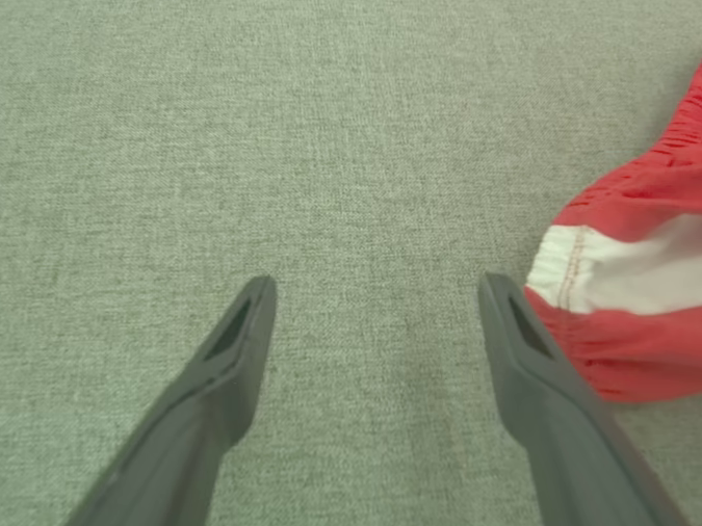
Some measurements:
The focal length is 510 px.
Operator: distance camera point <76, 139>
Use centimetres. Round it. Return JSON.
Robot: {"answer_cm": 17}
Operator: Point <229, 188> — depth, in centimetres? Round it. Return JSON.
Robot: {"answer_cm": 17}
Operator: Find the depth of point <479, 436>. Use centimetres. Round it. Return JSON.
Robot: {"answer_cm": 14}
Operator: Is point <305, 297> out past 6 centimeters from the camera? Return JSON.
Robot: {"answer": true}
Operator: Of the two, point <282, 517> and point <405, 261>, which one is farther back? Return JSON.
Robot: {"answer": "point <405, 261>"}
